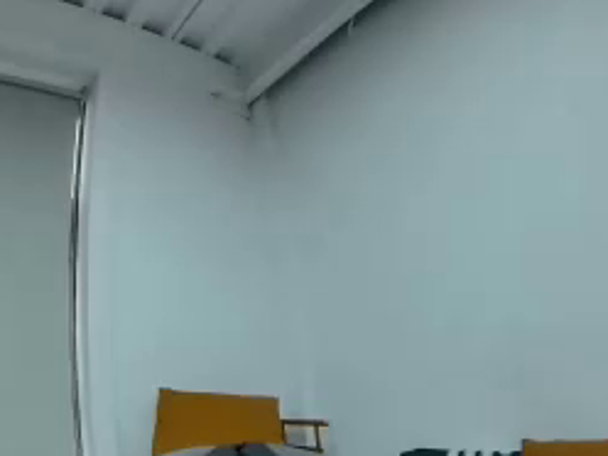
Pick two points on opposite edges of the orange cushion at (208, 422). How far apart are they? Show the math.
True size ≈ 52.5 cm
Edges: (155, 422), (280, 422)
Size in the image = 280 - 155 = 125 px
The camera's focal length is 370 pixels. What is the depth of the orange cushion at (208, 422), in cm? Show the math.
Depth = focal length × true size / size in the image = 370 × 52.5 / 125 = 155.4 cm
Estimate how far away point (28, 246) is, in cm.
150.5
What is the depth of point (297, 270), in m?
1.992
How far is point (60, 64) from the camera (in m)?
1.631
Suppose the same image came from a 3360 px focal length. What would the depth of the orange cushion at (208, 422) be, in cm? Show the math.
Depth = focal length × true size / size in the image = 3360 × 52.5 / 125 = 1411.2 cm
